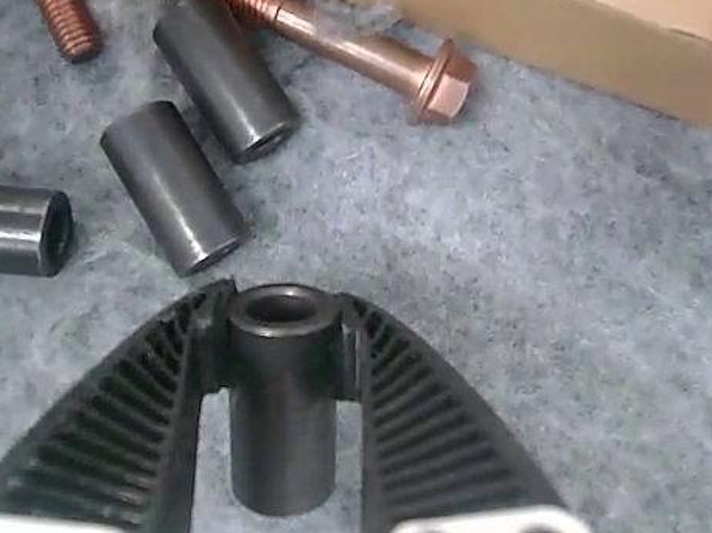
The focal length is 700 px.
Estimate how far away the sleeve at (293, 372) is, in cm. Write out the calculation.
Actual size ≈ 3.9 cm
Edges: (293, 285), (293, 515)
Size in pixels = 515 − 285 = 230 px
Depth = focal length × actual size ÷ size in pixels = 700 × 3.9 ÷ 230 = 11.9 cm
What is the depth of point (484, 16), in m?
0.151
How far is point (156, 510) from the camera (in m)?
0.080
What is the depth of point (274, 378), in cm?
11.4
